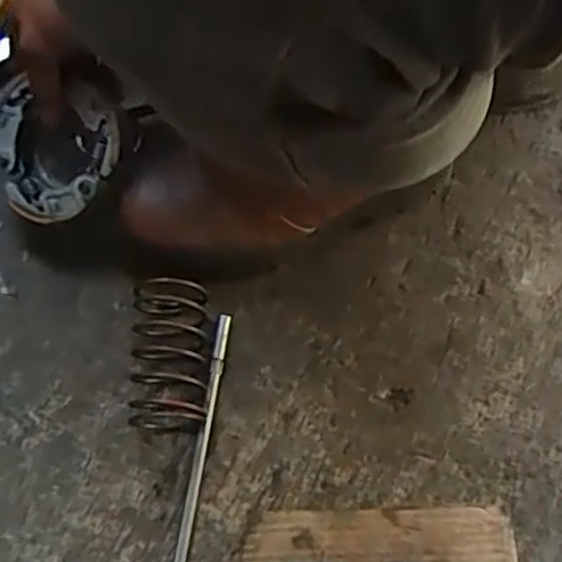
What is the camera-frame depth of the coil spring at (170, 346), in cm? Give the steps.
Edges: (172, 277), (166, 433)
Actual span across the line of sight ≈ 12.1 cm
Apparent span = √((172 - 166)² + (433 - 277)²) = 156 px
Focal length ≈ 720 px
Distance = focal length · actual span / apparent span = 720 · 12.1 / 156 = 55.8 cm
